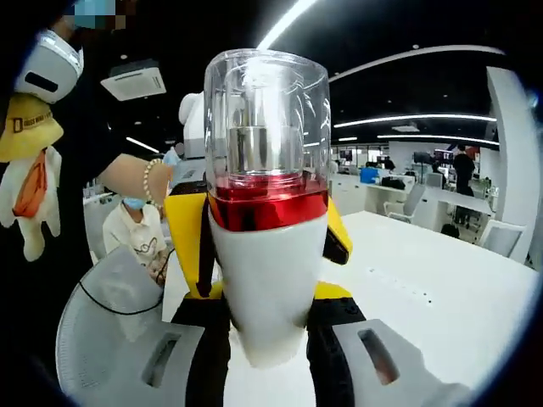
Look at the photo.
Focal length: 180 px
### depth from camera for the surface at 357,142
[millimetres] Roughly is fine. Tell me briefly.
Looks like 5182 mm.

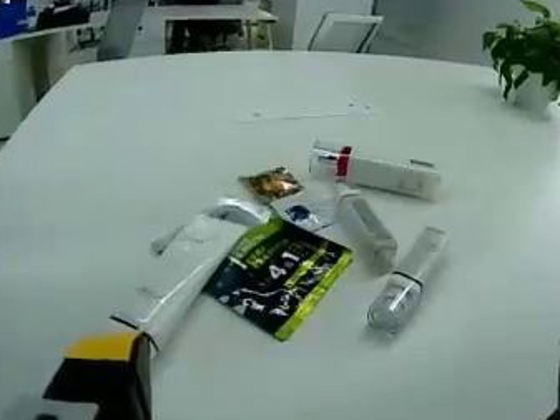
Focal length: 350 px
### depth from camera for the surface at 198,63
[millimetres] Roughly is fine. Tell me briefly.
Looks like 920 mm.

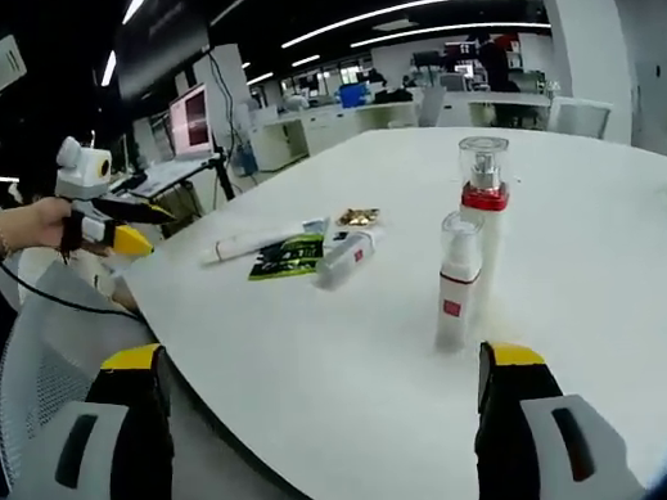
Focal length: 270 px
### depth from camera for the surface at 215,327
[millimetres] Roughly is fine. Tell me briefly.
Looks like 316 mm.

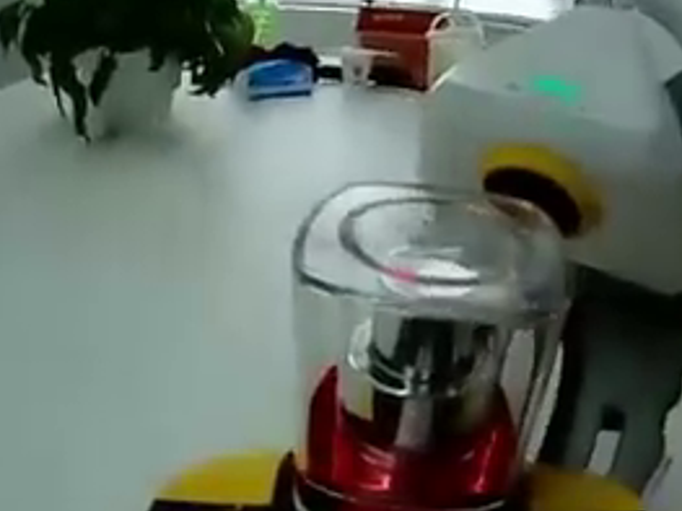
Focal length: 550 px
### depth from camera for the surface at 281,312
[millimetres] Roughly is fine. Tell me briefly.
Looks like 358 mm.

